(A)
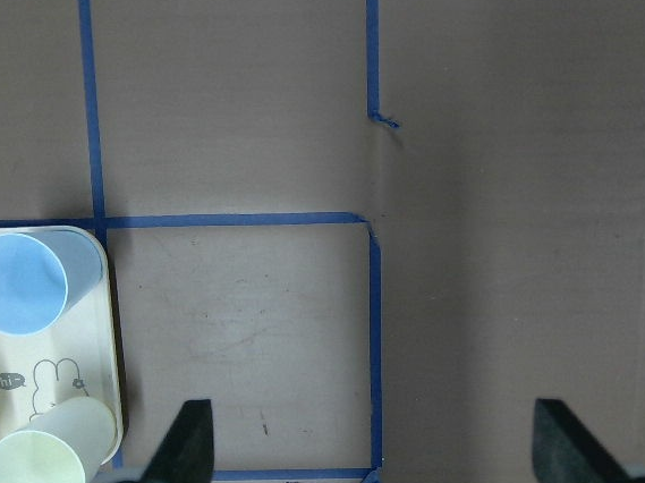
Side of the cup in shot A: left.
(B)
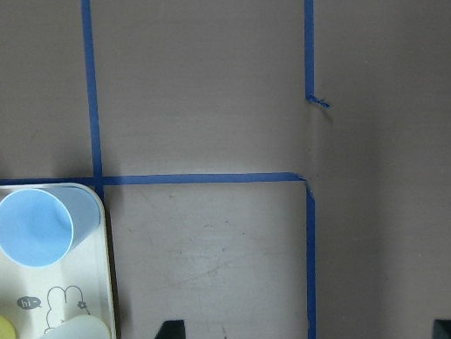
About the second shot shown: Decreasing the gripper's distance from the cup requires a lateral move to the left.
